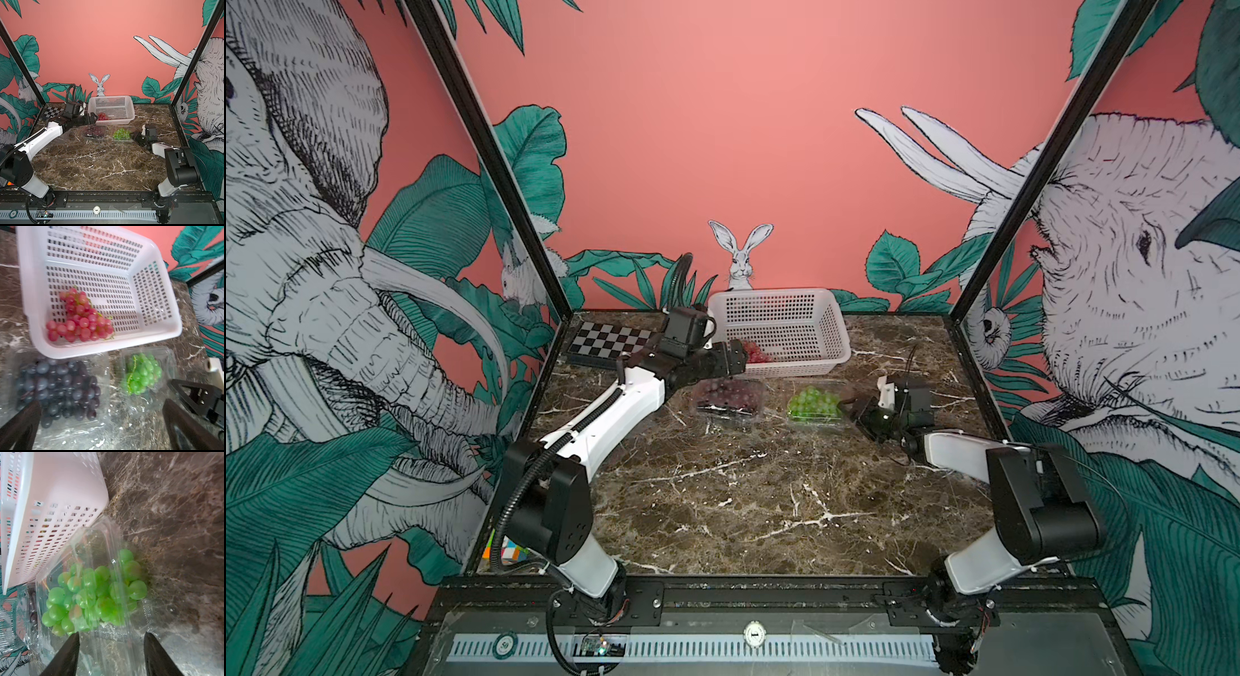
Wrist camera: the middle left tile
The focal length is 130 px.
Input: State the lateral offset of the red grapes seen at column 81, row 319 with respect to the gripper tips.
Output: left: 3.7 cm
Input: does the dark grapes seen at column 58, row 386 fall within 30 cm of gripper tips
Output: yes
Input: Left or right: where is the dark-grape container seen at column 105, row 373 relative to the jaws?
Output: right
